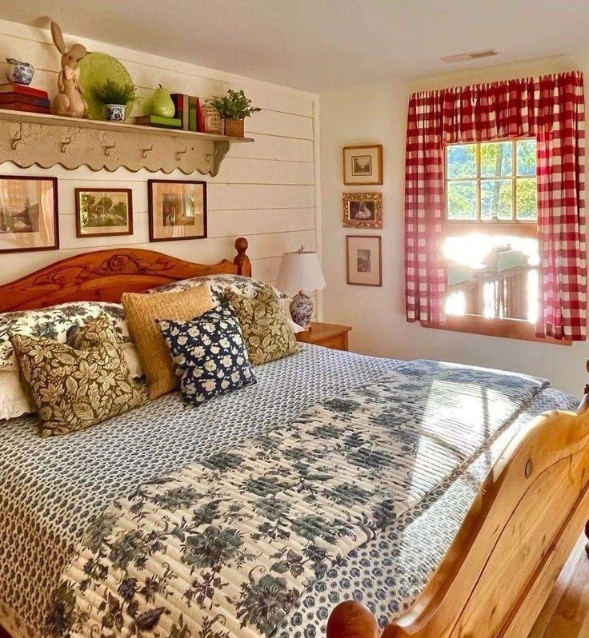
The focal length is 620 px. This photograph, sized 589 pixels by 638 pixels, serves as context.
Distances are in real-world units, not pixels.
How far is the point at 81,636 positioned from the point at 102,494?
1.21ft

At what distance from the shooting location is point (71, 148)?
2.90m

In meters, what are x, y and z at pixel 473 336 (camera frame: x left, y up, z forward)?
(-1.14, -0.11, 3.98)

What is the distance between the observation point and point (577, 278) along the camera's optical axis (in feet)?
11.3

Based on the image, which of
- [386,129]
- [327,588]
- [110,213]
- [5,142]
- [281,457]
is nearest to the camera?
[327,588]

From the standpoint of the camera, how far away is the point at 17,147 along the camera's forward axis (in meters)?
2.69

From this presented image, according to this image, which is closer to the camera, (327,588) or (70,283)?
(327,588)

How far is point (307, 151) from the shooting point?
435cm

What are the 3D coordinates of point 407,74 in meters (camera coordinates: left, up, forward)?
(-0.70, 1.50, 3.83)

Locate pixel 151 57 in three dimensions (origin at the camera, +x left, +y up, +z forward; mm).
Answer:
(743, 1364, 3246)

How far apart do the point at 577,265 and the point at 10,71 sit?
9.71 feet

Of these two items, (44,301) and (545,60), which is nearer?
(44,301)

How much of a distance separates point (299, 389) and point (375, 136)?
2.30 m

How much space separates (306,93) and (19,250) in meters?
2.37

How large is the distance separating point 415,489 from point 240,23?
2.16m

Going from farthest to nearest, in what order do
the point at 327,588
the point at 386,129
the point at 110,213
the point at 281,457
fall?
the point at 386,129, the point at 110,213, the point at 281,457, the point at 327,588

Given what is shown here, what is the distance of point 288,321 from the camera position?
3.25m

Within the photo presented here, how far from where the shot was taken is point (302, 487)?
5.37 ft

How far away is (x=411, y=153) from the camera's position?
3.93m

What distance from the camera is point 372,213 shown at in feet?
13.9

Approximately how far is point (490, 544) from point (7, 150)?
96.9 inches

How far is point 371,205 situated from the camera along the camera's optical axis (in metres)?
4.23

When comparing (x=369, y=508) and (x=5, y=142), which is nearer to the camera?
(x=369, y=508)
